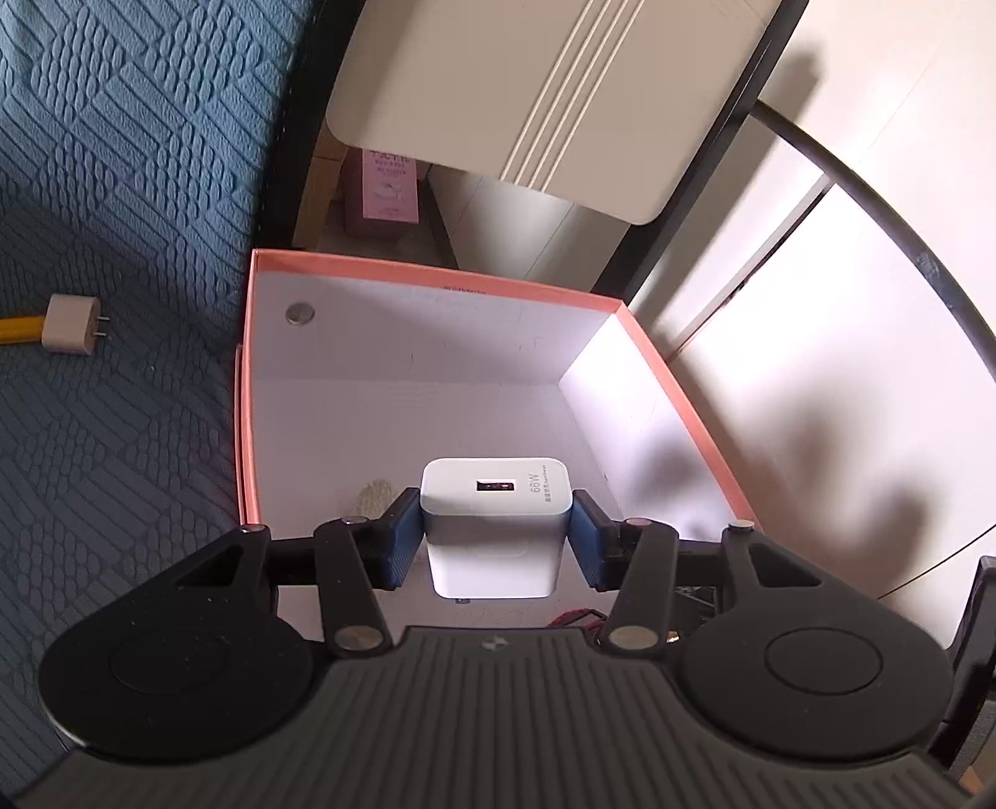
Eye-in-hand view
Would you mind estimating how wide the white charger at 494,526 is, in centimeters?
4.1cm
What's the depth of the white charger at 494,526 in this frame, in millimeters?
128mm
